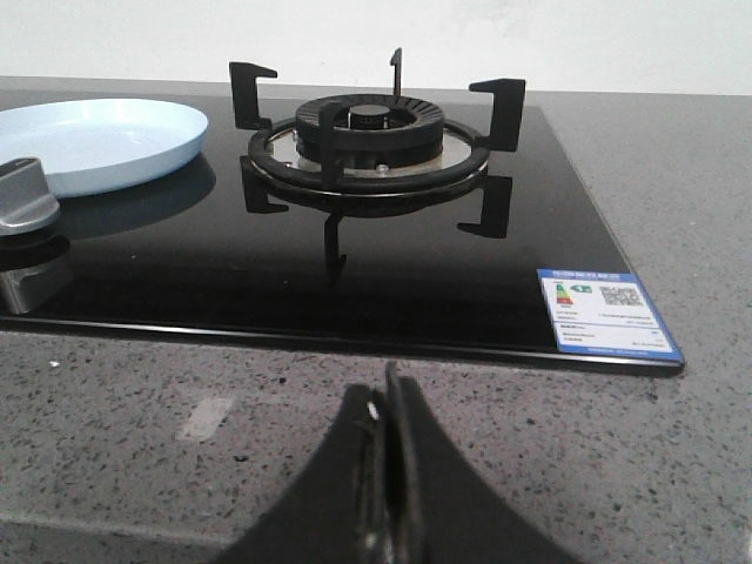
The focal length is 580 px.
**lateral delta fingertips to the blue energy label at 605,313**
Right by 3.8 inches.

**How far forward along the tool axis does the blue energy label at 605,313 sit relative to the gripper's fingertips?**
5.2 inches.

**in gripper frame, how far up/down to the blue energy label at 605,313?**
Down by 1.4 inches.

